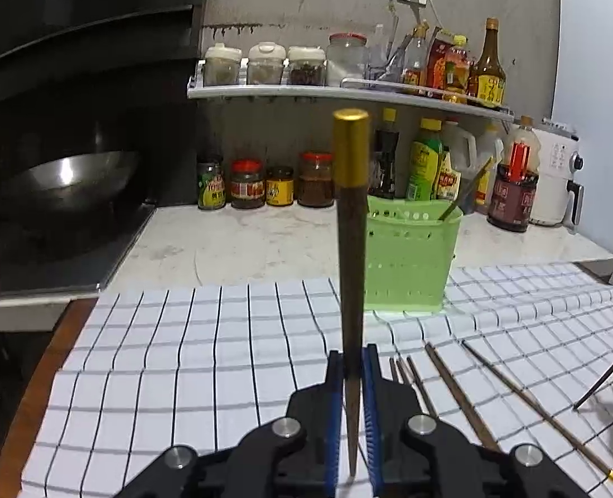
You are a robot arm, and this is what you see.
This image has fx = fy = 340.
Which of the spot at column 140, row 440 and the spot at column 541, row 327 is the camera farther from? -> The spot at column 541, row 327
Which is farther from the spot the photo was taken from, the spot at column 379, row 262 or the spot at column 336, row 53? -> The spot at column 336, row 53
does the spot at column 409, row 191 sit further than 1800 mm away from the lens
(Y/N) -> N
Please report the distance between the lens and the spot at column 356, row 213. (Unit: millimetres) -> 75 mm
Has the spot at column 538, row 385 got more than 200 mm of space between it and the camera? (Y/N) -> Y
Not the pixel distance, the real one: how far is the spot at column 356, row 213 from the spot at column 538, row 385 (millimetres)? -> 360 mm
